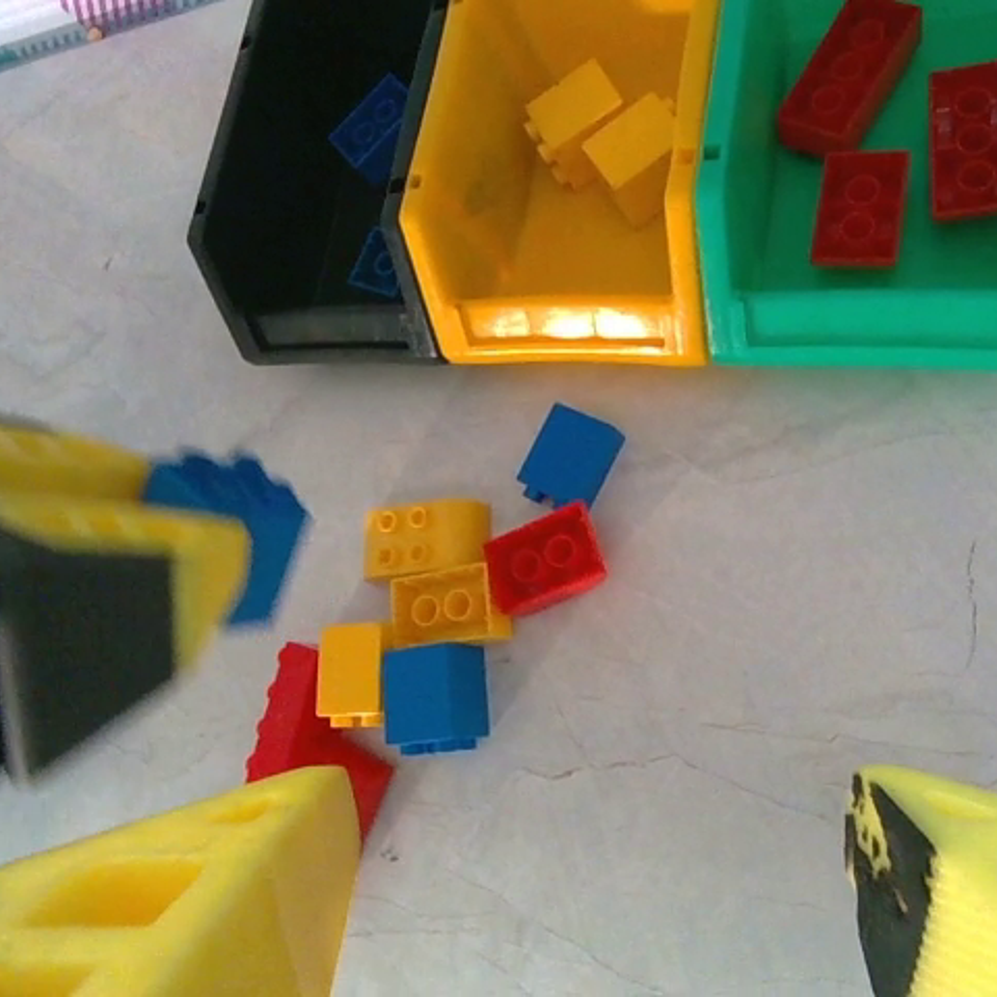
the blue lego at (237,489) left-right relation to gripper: Left
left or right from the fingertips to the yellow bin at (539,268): Left
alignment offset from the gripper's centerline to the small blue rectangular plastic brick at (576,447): 7 mm to the left; 61 mm down
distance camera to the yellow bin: 389 mm
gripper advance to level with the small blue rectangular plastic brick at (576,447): 254 mm
